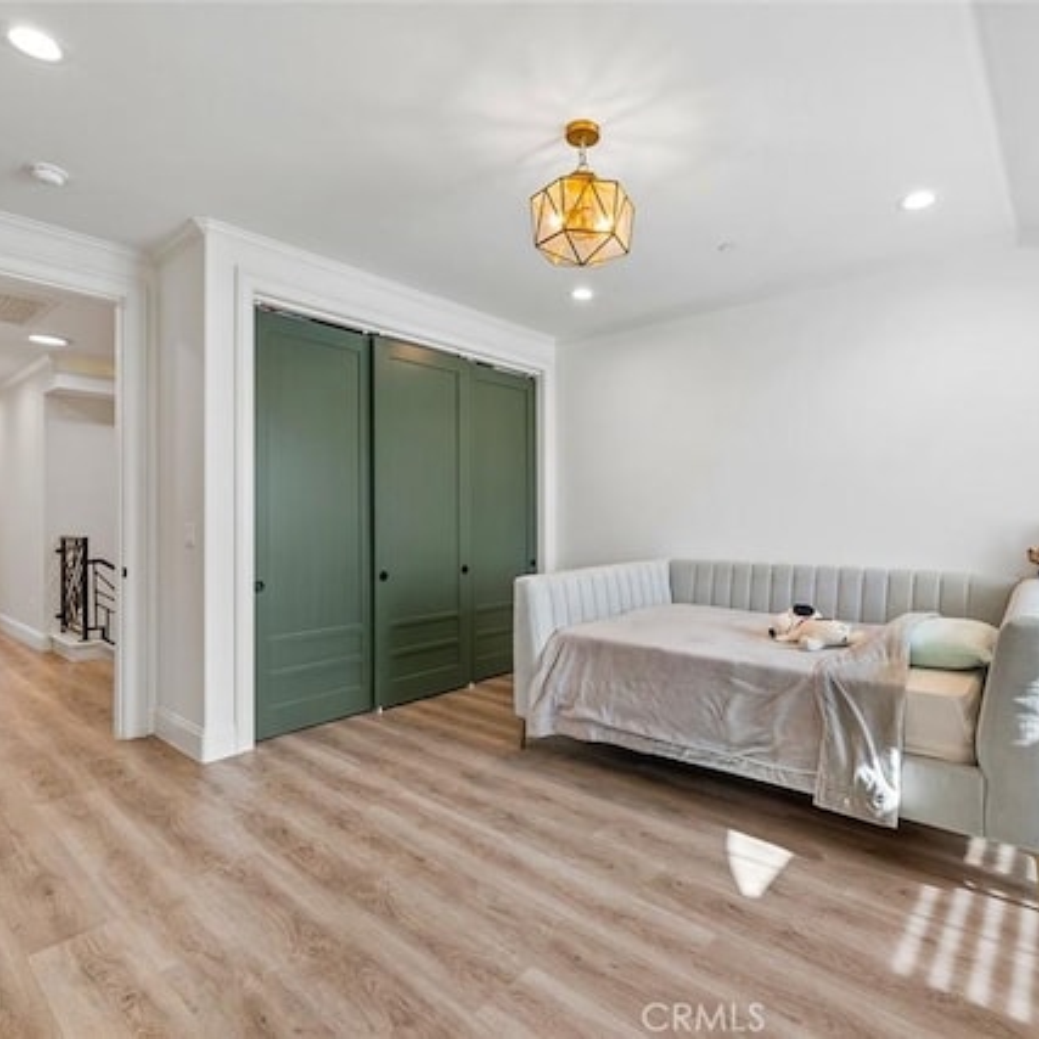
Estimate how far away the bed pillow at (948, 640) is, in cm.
252.1
